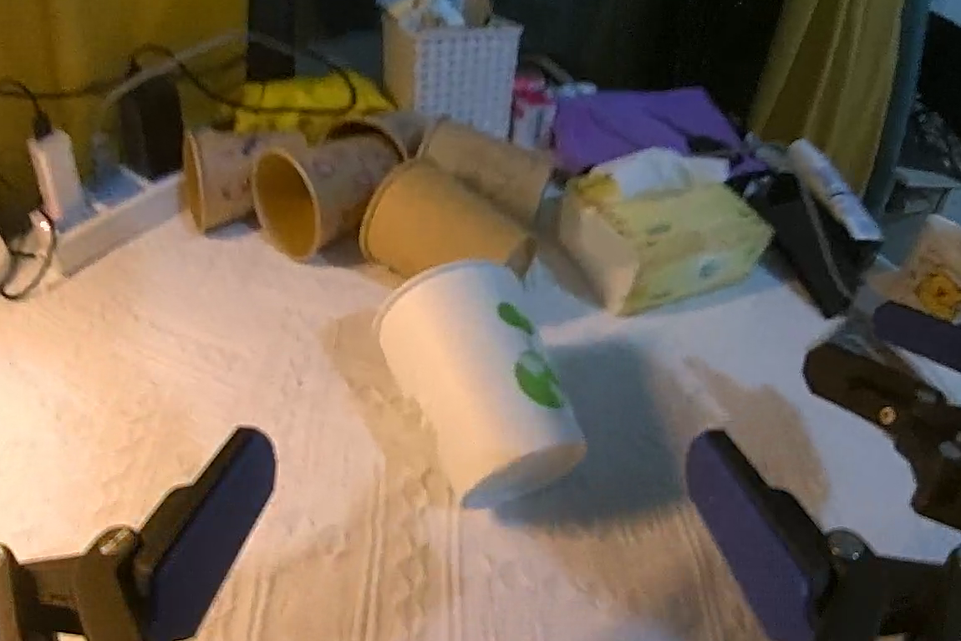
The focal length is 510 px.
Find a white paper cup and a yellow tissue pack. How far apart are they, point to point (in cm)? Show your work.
White paper cup: pixel (460, 343), depth ~ 18.6 cm
Yellow tissue pack: pixel (654, 249), depth ~ 27.3 cm
Difference in the image plane ~ 11.4 cm
Depth difference = 27.3 - 18.6 = 8.7 cm
Straight-line distance = sqrt(difference in the image plane**2 + depth difference**2) = sqrt(11.4**2 + 8.7**2) = 14.3 cm
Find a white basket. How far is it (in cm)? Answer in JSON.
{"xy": [440, 72], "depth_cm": 38.1}
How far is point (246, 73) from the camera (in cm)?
38.4
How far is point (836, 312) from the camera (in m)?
0.308
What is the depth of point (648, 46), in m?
0.939
